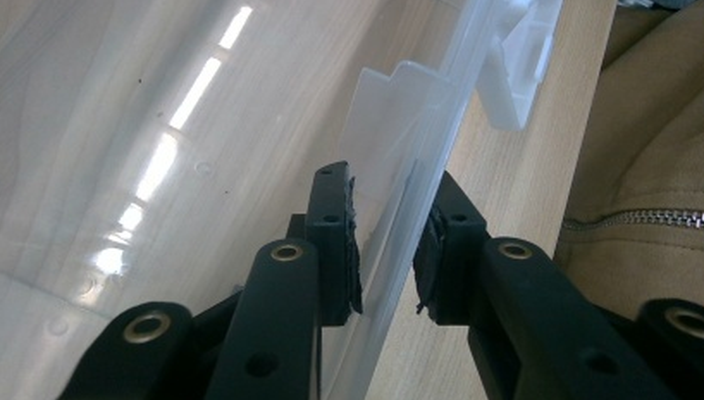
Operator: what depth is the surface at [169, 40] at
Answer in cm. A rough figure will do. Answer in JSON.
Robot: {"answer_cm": 18}
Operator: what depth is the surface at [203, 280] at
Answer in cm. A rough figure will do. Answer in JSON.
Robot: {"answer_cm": 16}
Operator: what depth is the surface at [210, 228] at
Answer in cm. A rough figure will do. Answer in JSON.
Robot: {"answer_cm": 16}
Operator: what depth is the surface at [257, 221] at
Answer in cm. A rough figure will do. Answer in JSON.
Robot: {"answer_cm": 17}
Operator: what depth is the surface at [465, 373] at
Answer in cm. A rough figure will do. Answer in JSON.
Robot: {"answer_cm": 17}
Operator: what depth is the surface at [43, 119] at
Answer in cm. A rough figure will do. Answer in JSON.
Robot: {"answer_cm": 16}
